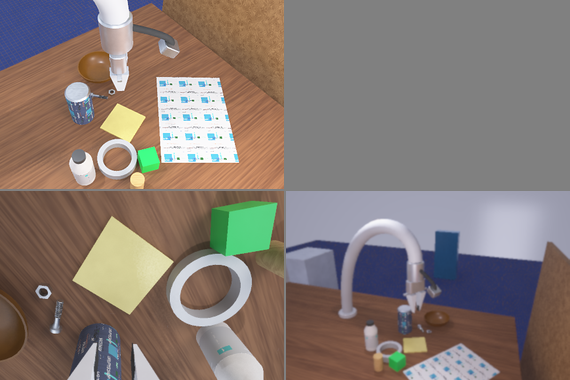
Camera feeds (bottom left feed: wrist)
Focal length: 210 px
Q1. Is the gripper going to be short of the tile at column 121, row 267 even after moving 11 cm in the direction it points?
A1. Yep

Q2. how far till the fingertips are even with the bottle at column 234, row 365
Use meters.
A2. ~0.072 m

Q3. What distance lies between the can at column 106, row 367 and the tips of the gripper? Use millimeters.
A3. ~106 mm

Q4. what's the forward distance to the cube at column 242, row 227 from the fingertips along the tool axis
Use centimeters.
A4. ~12.1 cm

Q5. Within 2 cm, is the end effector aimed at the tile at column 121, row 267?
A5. Yep

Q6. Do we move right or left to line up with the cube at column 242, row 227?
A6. Right

